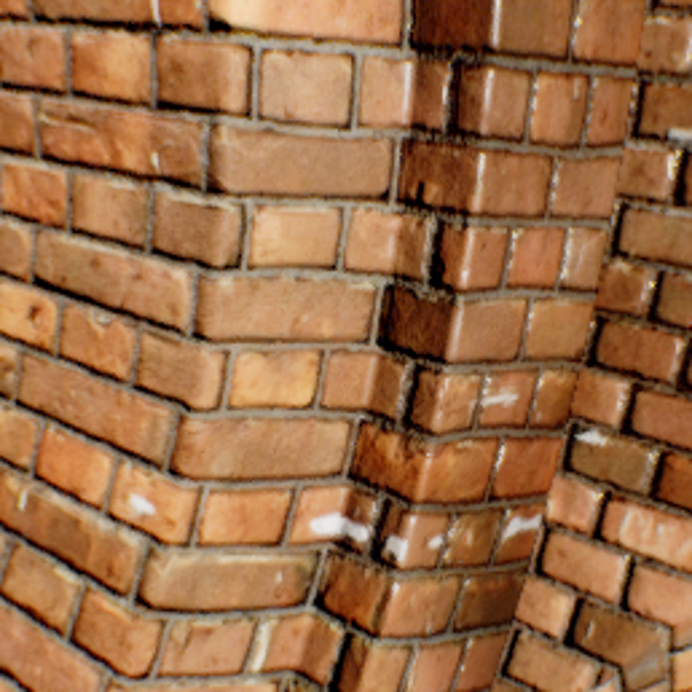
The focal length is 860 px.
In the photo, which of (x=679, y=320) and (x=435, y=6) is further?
(x=679, y=320)

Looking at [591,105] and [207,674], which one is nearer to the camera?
[207,674]

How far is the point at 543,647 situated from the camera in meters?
1.41

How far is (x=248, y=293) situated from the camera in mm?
1018

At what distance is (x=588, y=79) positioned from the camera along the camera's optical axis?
122 cm

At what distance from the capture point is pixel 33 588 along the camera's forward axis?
44.7 inches

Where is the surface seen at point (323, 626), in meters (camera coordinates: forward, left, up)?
(1.21, 0.03, -0.40)

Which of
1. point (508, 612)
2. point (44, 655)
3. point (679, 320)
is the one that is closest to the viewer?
point (44, 655)

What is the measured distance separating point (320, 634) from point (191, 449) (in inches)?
15.0

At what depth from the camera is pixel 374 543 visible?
1.18 metres

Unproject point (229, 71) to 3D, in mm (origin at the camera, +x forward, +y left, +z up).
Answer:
(931, 117, 285)

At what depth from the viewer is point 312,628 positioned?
1219 mm

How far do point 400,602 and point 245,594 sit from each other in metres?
0.22

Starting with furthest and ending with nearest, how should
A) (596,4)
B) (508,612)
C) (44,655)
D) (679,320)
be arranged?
(508,612)
(679,320)
(596,4)
(44,655)

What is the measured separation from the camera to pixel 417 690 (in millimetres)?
1261

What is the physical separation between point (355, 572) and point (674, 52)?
900 millimetres

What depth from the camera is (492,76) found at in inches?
41.4

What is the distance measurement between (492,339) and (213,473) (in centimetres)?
43

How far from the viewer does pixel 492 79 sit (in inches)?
41.4

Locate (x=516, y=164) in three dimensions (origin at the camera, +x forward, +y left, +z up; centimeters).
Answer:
(114, -23, 24)

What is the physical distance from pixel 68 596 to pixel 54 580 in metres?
0.03

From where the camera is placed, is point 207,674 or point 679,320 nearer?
point 207,674

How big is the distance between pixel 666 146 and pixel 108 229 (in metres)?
0.83
